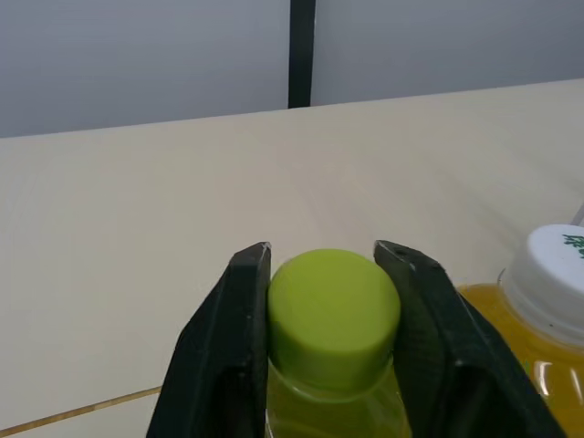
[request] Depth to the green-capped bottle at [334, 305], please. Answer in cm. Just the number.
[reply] 7.5
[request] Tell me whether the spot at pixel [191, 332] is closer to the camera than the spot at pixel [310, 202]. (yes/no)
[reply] yes
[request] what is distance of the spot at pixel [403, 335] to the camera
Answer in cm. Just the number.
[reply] 7.4
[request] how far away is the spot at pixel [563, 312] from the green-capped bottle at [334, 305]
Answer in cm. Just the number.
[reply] 5.3
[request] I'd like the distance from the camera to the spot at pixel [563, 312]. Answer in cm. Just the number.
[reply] 8.0
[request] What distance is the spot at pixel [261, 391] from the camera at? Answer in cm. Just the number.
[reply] 6.2
